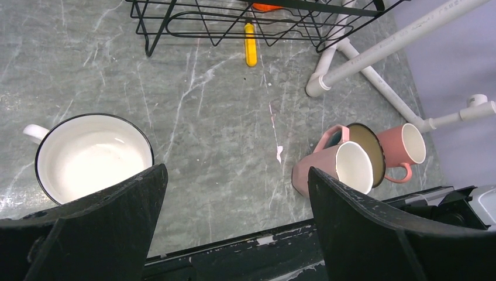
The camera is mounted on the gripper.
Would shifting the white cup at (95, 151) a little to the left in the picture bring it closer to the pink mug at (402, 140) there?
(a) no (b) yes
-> (a) no
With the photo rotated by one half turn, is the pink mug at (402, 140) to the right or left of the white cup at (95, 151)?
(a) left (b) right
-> (a) left
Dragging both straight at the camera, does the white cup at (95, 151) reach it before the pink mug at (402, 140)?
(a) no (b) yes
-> (b) yes
